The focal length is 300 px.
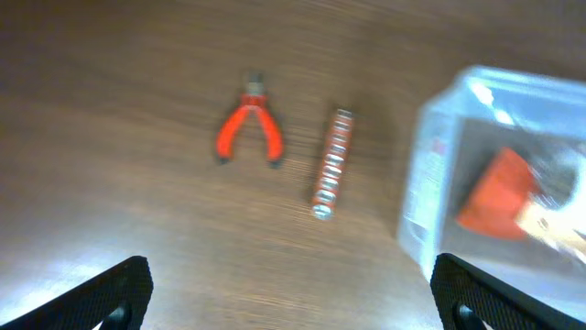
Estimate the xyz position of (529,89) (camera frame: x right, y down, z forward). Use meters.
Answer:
(0.198, -0.065, 0.247)

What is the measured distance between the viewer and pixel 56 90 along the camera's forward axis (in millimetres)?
335

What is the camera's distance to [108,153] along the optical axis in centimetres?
33.4

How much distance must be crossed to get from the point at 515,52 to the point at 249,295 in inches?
16.30

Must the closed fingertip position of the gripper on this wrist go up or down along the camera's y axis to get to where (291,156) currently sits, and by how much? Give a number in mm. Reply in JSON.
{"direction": "up", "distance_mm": 45}

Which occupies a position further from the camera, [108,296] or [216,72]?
[216,72]

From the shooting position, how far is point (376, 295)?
33.4 centimetres

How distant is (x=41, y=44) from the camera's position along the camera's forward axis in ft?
1.10

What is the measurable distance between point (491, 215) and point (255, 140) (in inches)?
10.92

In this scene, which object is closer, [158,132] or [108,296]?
[108,296]

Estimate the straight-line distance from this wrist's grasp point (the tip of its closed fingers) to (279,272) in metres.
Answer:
0.25

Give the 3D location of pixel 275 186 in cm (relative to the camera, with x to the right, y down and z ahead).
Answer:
(-2.2, 2.3, 33.5)

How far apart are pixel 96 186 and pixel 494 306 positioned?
37.8 centimetres

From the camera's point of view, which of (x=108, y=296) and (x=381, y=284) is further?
(x=381, y=284)

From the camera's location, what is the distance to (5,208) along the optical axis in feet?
1.09

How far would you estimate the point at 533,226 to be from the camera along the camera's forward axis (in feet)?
1.06

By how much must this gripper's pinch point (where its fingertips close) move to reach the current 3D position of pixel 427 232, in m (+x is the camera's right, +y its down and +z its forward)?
(0.115, 0.023, 0.160)

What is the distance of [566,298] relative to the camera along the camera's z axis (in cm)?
33.6

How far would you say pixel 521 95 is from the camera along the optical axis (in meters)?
0.26

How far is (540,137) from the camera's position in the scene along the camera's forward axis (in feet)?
1.10

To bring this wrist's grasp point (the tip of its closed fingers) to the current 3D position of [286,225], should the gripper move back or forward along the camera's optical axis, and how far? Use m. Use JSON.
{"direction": "forward", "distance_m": 0.239}

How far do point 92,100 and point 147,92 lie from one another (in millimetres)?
64

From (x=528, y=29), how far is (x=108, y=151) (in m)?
0.51

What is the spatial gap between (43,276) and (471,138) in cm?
50.8

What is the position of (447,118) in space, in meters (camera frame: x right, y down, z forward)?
(0.134, -0.042, 0.260)
